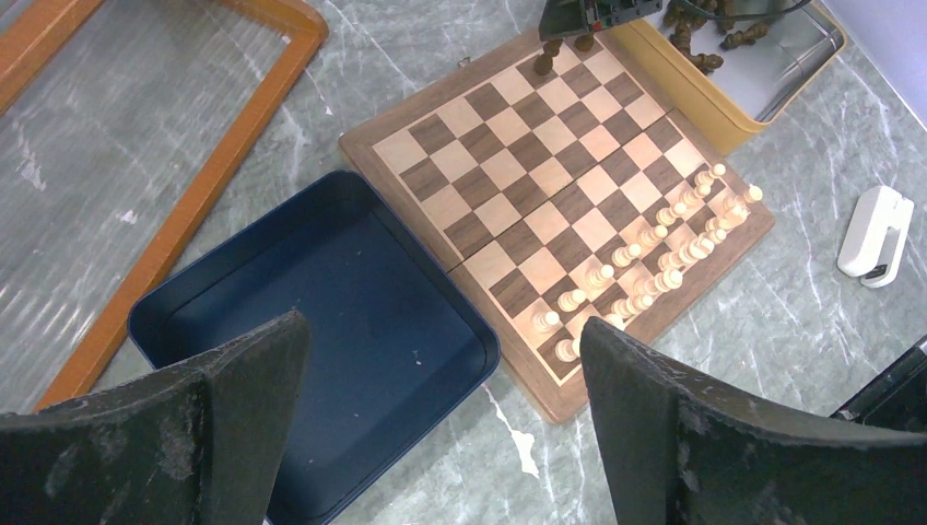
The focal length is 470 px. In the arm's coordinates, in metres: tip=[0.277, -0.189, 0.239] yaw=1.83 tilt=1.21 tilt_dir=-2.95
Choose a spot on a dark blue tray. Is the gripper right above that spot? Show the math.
Dark blue tray: at (326, 259)
Spot straight below the gripper: (403, 377)
Gap right in the picture ≈ -0.066 m
Gap up in the picture ≈ 0.091 m
Picture right, in the arm's axes = (cos(yaw), sin(yaw)) = (cos(1.83), sin(1.83)) = (-0.256, 0.967)
Picture up, in the arm's axes = (-sin(yaw), cos(yaw)) = (-0.967, -0.256)
Move = gap right × picture right + gap up × picture up = -0.066 × (-0.256, 0.967) + 0.091 × (-0.967, -0.256) = (-0.071, -0.087) m
Goal = tip + move = (0.277, -0.189) + (-0.071, -0.087) = (0.206, -0.276) m
Distance to move = √((-0.071)² + (-0.087)²) = 0.112 m
Lined up (within 0.02 m)? 0.112 ≥ 0.02, so no
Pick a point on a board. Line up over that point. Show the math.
Board: at (526, 166)
Spot straight below the gripper: (403, 377)
Gap right in the picture ≈ 0.095 m
Gap up in the picture ≈ 0.179 m
Picture right, in the arm's axes = (cos(yaw), sin(yaw)) = (cos(1.83), sin(1.83)) = (-0.256, 0.967)
Picture up, in the arm's axes = (-sin(yaw), cos(yaw)) = (-0.967, -0.256)
Move = gap right × picture right + gap up × picture up = 0.095 × (-0.256, 0.967) + 0.179 × (-0.967, -0.256) = (-0.197, 0.046) m
Goal = tip + move = (0.277, -0.189) + (-0.197, 0.046) = (0.080, -0.143) m
Distance to move = √((-0.197)² + 0.046²) = 0.202 m
Lined up to begin with (within 0.02 m)? 0.202 ≥ 0.02, so no
